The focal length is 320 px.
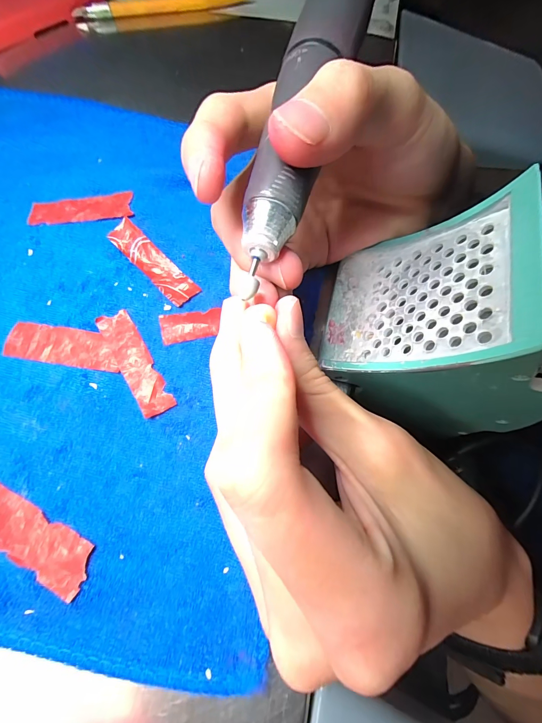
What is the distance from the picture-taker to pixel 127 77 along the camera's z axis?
303 mm

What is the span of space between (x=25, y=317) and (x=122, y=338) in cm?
5.2

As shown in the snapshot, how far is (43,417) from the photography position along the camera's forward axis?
15.1 cm

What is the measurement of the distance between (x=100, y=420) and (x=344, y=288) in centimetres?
13.8

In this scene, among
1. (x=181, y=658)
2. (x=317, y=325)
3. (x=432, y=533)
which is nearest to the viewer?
(x=432, y=533)

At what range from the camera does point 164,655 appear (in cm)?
12.4

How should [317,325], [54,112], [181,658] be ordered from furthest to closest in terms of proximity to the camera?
[54,112] → [317,325] → [181,658]

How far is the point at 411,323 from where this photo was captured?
145 mm

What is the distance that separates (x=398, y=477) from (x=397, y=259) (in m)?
0.113

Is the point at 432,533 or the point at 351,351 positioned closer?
the point at 432,533

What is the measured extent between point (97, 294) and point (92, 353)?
0.113ft

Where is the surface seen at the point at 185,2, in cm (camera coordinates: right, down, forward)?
(-7.1, -29.5, 26.5)

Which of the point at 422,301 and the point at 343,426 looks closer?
the point at 343,426

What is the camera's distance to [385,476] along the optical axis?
0.101 m

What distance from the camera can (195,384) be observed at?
0.524 ft

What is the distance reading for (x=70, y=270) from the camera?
0.582ft

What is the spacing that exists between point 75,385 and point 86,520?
6.1cm

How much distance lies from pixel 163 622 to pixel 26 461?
90 millimetres

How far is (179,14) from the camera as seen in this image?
268 mm

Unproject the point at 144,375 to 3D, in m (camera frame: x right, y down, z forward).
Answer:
(-0.062, 0.007, 0.158)

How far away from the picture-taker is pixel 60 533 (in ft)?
0.441

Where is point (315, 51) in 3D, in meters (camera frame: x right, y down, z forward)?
(0.015, -0.106, 0.110)
